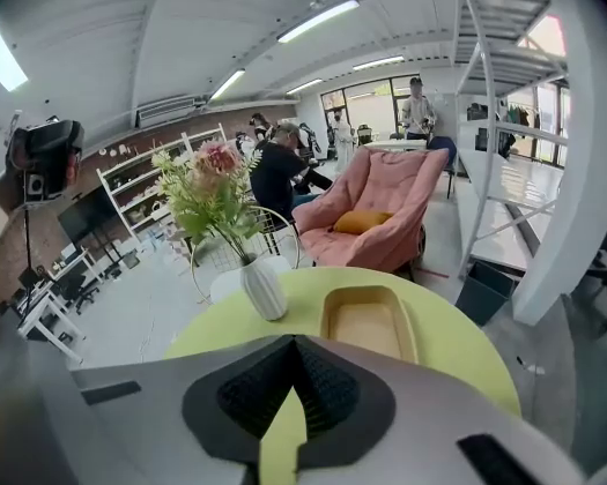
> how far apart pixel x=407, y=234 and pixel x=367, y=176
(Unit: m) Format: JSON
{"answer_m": 0.537}
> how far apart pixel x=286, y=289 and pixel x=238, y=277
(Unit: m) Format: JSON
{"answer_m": 0.568}
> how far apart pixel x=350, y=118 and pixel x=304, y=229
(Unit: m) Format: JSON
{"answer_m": 5.145}
